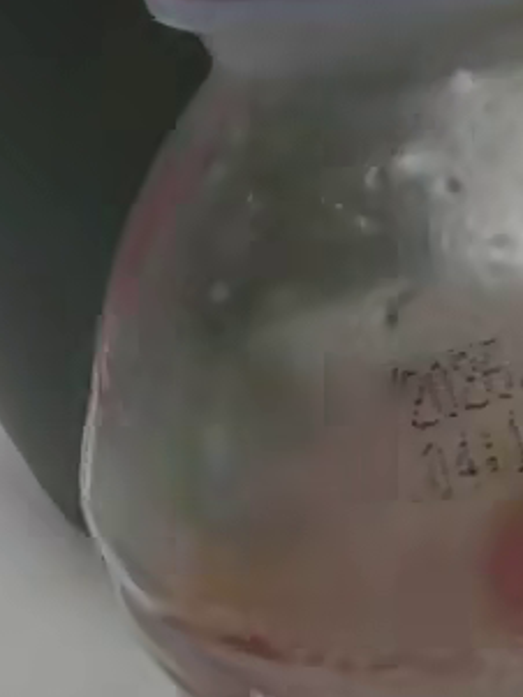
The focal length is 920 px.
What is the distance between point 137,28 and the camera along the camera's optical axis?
19.8 cm

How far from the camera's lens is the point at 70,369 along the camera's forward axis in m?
0.25

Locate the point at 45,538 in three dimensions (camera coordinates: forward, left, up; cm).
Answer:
(31.7, 7.5, -6.6)

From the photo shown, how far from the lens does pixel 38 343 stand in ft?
0.82

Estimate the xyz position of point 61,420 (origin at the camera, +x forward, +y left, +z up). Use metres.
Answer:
(0.271, 0.058, -0.022)

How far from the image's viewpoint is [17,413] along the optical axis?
0.28 metres

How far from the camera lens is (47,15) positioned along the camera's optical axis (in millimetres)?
196

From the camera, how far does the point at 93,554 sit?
0.30 metres

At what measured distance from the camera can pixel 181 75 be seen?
20.5cm

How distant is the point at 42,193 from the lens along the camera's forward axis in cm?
21.9

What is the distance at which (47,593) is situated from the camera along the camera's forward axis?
29.3 centimetres

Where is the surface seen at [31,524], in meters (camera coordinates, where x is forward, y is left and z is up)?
(0.325, 0.081, -0.063)
